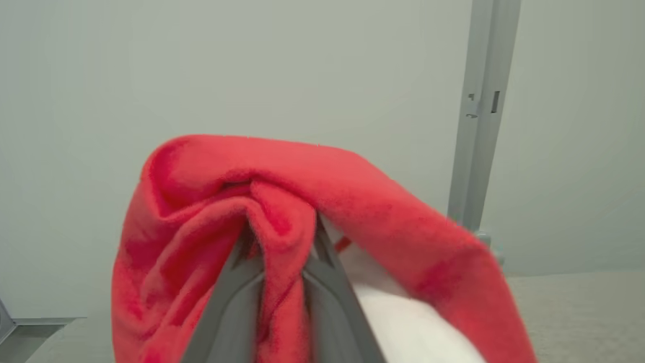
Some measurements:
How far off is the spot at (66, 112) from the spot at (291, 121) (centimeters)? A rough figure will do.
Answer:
37 centimeters
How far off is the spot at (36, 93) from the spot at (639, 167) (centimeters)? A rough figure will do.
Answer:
102 centimeters
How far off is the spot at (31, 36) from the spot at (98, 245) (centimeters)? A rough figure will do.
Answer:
38 centimeters
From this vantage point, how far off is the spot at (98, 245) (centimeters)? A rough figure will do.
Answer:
63 centimeters
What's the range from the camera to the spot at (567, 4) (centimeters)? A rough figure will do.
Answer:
54 centimeters
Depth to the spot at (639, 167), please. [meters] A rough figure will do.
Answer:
0.65 meters
